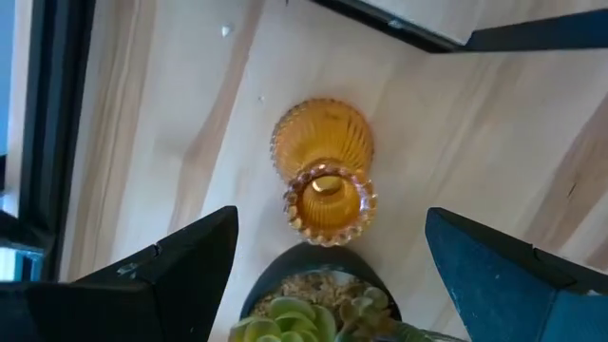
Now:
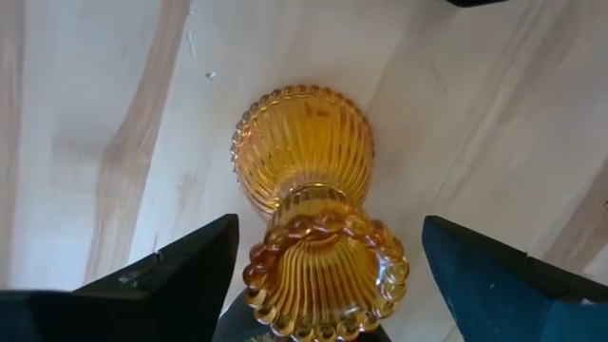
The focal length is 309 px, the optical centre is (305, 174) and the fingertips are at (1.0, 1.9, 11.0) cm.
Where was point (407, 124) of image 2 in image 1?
[400, 131]
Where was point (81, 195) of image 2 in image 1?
[168, 181]
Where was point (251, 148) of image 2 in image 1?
[285, 143]
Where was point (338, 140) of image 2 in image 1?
[345, 136]
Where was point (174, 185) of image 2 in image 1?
[232, 175]
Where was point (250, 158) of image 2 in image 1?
[284, 151]
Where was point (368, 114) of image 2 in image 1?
[371, 123]
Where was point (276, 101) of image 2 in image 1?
[305, 108]
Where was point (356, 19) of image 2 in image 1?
[361, 57]
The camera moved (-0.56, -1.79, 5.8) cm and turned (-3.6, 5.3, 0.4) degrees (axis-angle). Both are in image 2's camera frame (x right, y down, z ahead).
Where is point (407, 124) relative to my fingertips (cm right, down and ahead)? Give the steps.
In image 1: (400, 131)
Lens distortion: small
With the camera's turn undone = (400, 131) rotated by (3.6, -5.3, -0.4) degrees = (370, 112)
Parallax in x = 370 - 407 = -37 px
Pixels from centre = 370 - 305 = 65 px
Depth = (focal length * move right - pixels from centre * move ahead) / parallax = (309 * (-0.56) - 65 * 5.8) / (-37) = (-173.04 - 377) / (-37) = -550.04 / (-37) = 14.9 cm
Right of the camera = (x - centre x) * depth / focal length = (407 - 305) * 14.9 / 309 = 4.9 cm
Down from the camera = (y - centre y) * depth / focal length = (124 - 174) * 14.9 / 309 = -2.4 cm
Offset = (right, down, depth) - fingertips = (4.9, -2.4, 14.9) - (1.0, 1.9, 11.0) = (3.9, -4.3, 3.9) cm
If I closed now, would that point be between the fingertips? no
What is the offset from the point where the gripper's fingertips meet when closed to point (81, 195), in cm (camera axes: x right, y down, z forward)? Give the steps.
In image 1: (168, 181)
Lens distortion: small
With the camera's turn undone = (168, 181) rotated by (3.6, -5.3, -0.4) degrees = (132, 163)
Parallax in x = 132 - 81 = 51 px
Pixels from centre = 132 - 305 = -173 px
Depth = (focal length * move right - pixels from centre * move ahead) / parallax = (309 * (-0.56) - (-173) * 5.8) / 51 = (-173.04 - (-1003.4)) / 51 = 830.36 / 51 = 16.3 cm
Right of the camera ≈ -12.1 cm
Down from the camera ≈ 1.1 cm
Offset = (right, down, depth) - fingertips = (-12.1, 1.1, 16.3) - (1.0, 1.9, 11.0) = (-13.1, -0.8, 5.3) cm
If I closed now, would that point be between the fingertips? no
